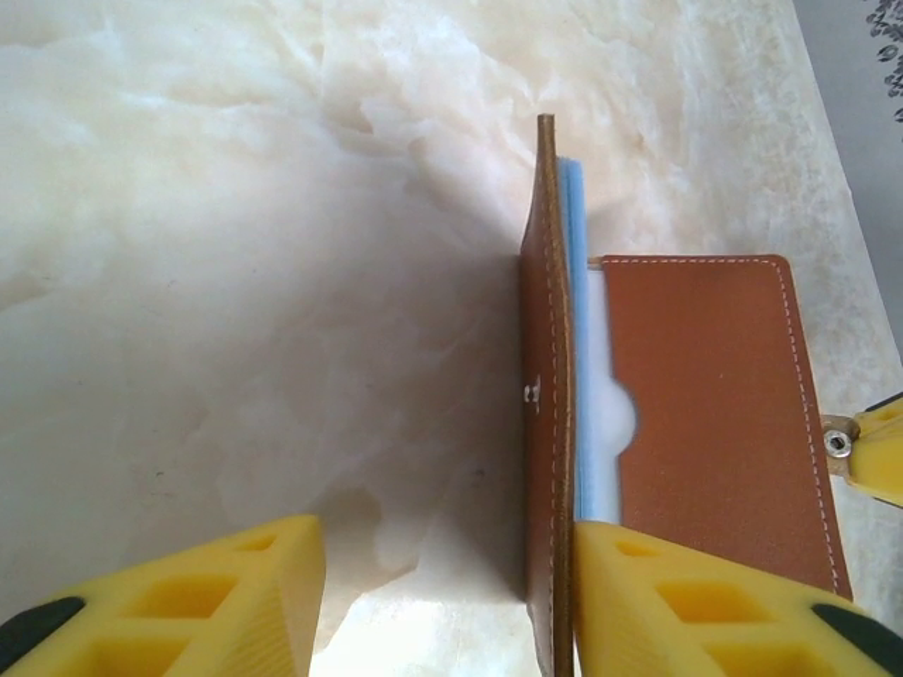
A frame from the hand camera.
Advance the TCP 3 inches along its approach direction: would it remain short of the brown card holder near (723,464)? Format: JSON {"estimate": false}
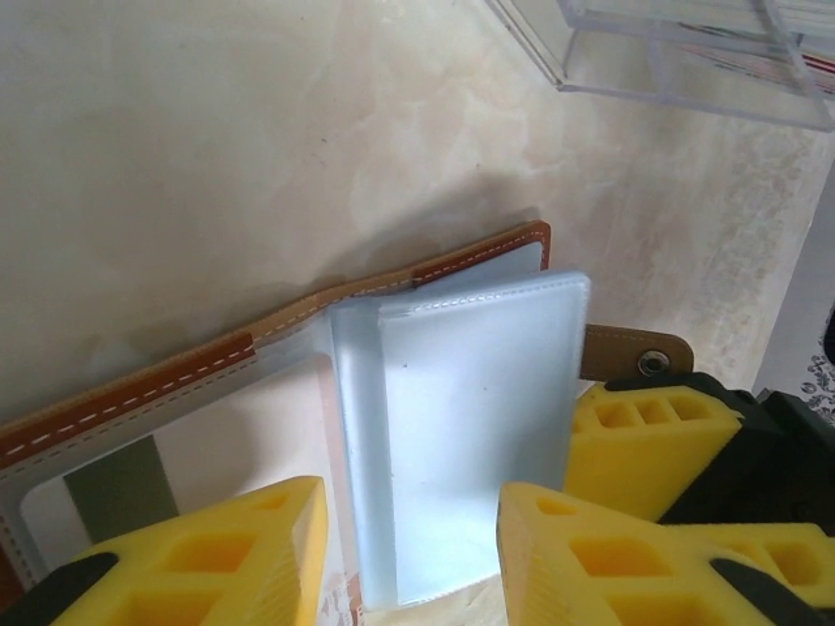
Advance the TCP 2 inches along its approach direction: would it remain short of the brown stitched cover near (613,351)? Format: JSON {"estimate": true}
